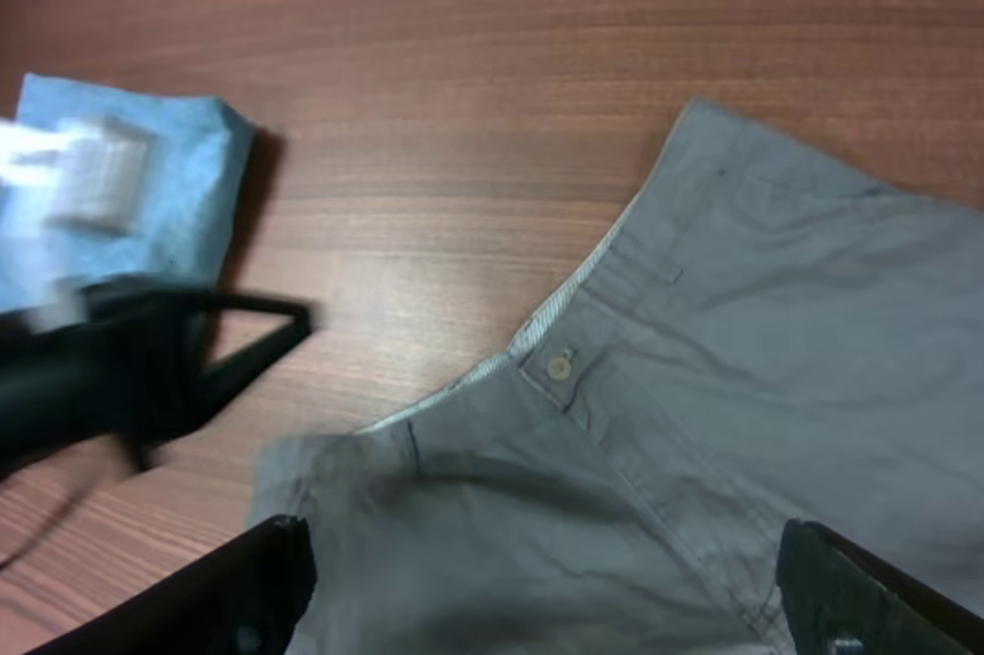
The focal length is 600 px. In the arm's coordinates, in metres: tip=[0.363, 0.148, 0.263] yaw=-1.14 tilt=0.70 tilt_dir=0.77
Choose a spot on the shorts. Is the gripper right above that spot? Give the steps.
Shorts: pixel (821, 351)
Spot straight below the gripper: (672, 488)
Gap right in the image ≈ 0.087 m
Gap up in the image ≈ 0.078 m
Image right, in the arm's axes = (cos(yaw), sin(yaw)) = (cos(-1.14), sin(-1.14)) = (0.418, -0.909)
Image up, in the arm's axes = (-sin(yaw), cos(yaw)) = (0.909, 0.418)
Move = gap right * image right + gap up * image up = 0.087 * (0.418, -0.909) + 0.078 * (0.909, 0.418) = (0.107, -0.046) m
Goal = tip + move = (0.363, 0.148) + (0.107, -0.046) = (0.470, 0.102) m
Distance to move = sqrt(0.107^2 + (-0.046)^2) = 0.116 m
Lined up (within 0.02 m)? 0.116 >= 0.02, so no
